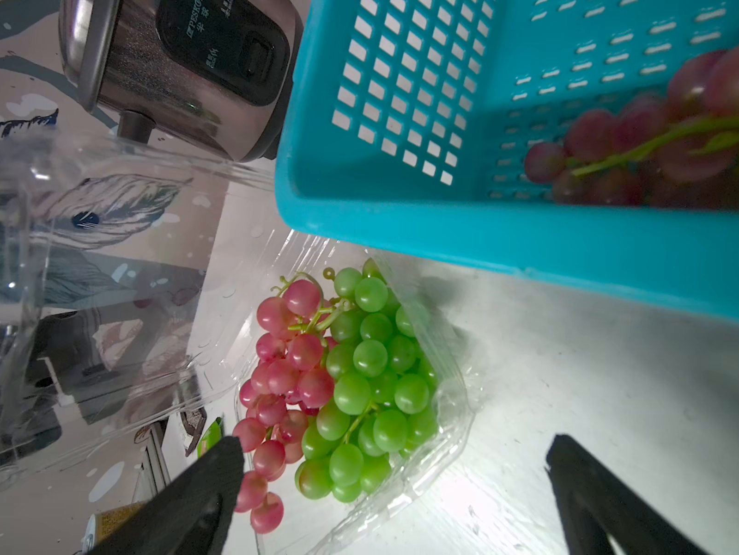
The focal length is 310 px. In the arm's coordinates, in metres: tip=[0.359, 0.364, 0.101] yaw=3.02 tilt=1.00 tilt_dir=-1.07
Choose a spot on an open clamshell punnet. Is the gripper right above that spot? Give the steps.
Open clamshell punnet: at (458, 408)
Going straight down, the gripper lands at: (512, 422)
Error right in the image ≈ -0.029 m
Error up in the image ≈ 0.005 m
Image right, in the arm's axes = (cos(yaw), sin(yaw)) = (cos(3.02), sin(3.02)) = (-0.993, 0.121)
Image up, in the arm's axes = (-sin(yaw), cos(yaw)) = (-0.121, -0.993)
Move = error right * image right + error up * image up = -0.029 * (-0.993, 0.121) + 0.005 * (-0.121, -0.993) = (0.028, -0.008) m
Goal = tip + move = (0.359, 0.364) + (0.028, -0.008) = (0.387, 0.356) m
Distance to move = sqrt(0.028^2 + (-0.008)^2) = 0.029 m
Lined up (within 0.02 m)? 0.029 >= 0.02, so no
